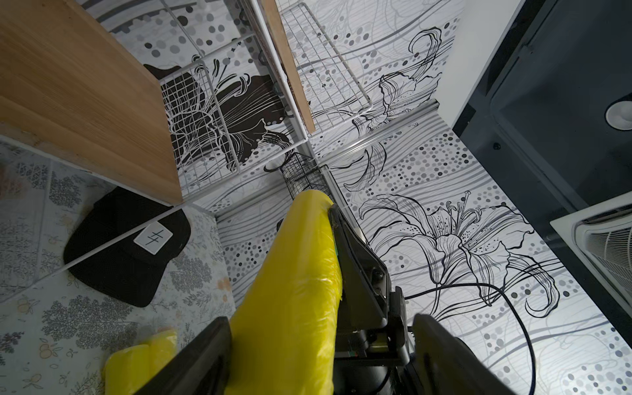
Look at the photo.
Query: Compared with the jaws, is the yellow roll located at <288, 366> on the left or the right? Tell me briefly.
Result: Left!
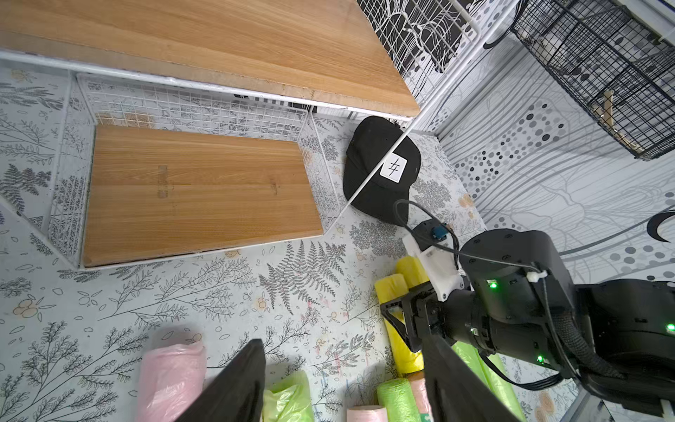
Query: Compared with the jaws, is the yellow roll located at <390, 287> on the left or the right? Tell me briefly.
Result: Right!
